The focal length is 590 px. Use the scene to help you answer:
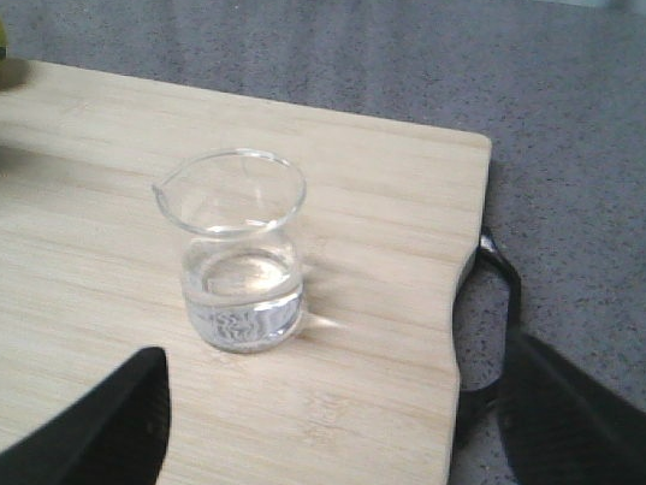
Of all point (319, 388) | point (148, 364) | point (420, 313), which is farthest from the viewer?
point (420, 313)

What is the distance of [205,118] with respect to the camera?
1.152 feet

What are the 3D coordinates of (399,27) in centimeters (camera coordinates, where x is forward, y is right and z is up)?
(52.3, 6.9, 19.3)

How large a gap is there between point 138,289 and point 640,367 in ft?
0.675

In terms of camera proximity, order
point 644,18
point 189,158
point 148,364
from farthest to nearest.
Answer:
1. point 644,18
2. point 189,158
3. point 148,364

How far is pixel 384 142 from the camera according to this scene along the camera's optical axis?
0.335 meters

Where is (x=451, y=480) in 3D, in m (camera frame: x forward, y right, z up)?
(0.203, 0.044, -0.081)

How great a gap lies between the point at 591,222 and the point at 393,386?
170mm

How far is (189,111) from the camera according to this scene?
1.172 ft

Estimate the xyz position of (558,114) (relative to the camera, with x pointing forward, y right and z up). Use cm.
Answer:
(40.4, 16.4, 8.9)

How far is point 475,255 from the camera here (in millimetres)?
274

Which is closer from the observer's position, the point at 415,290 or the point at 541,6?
the point at 415,290

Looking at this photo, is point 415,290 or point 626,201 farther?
point 626,201

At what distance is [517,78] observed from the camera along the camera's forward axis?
1.471 feet

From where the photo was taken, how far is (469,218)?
0.929 ft

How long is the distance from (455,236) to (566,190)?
103 millimetres

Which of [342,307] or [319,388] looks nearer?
[319,388]

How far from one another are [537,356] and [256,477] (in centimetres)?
11.0

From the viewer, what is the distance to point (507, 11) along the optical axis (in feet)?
1.839

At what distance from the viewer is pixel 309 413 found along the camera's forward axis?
199mm

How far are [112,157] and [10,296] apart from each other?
0.341 ft

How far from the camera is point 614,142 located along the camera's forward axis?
14.84 inches

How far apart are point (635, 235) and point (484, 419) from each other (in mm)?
151
